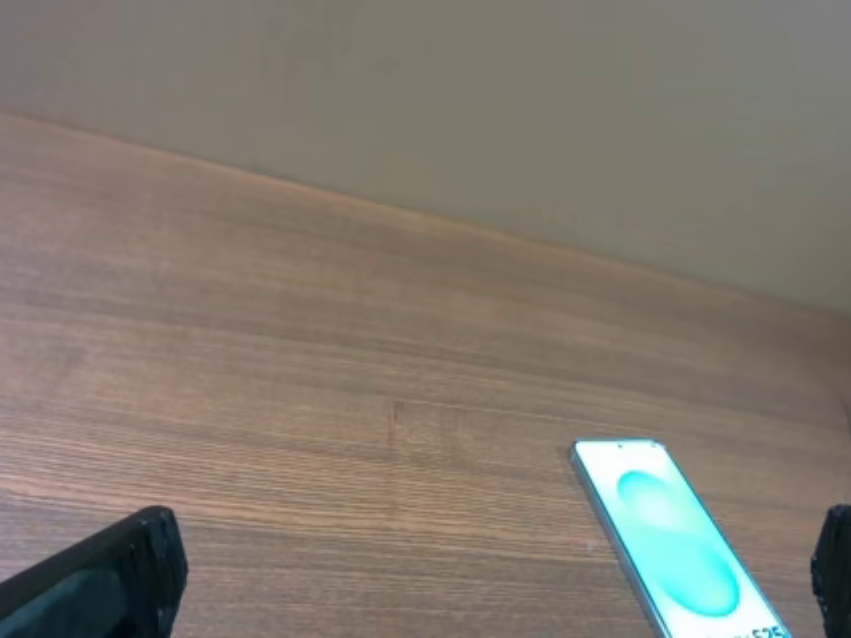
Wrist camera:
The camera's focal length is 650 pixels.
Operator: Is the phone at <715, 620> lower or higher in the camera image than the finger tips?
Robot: The phone at <715, 620> is lower in the camera image.
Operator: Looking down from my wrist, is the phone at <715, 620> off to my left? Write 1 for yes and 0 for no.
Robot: 0
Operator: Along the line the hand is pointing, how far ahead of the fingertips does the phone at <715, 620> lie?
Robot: Estimated 14.2 cm.
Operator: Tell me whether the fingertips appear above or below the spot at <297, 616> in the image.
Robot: In the image, the fingertips are above the spot at <297, 616>.
